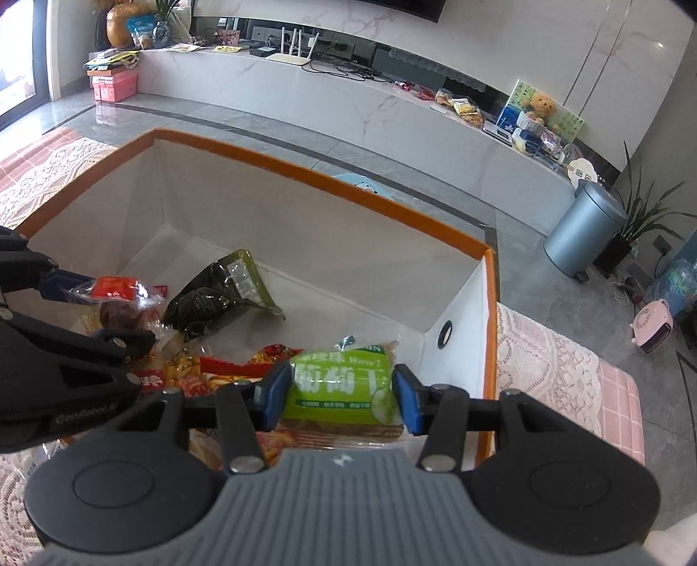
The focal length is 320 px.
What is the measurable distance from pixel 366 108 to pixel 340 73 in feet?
0.688

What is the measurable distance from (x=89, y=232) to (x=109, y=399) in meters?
0.179

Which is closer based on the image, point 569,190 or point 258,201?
point 258,201

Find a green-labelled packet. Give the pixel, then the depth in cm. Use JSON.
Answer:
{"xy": [340, 387], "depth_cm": 11.4}

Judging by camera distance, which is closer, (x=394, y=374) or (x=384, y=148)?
(x=394, y=374)

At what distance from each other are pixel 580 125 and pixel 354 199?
63.60 inches

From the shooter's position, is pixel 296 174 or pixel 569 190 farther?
pixel 569 190

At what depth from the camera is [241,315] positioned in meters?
0.262

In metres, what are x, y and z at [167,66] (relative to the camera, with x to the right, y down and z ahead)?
(-0.980, -1.250, 1.272)

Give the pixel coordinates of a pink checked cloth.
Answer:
(619, 400)

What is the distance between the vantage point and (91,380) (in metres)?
0.089

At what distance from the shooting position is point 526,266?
3.810 feet

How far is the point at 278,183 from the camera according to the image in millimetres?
225

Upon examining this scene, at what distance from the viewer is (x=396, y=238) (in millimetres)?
228

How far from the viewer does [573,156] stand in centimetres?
116.2

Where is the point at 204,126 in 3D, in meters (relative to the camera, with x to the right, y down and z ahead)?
(-0.652, -0.779, 1.272)

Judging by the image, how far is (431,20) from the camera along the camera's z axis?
992mm

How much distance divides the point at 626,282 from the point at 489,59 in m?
1.398

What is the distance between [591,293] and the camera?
1.190 meters
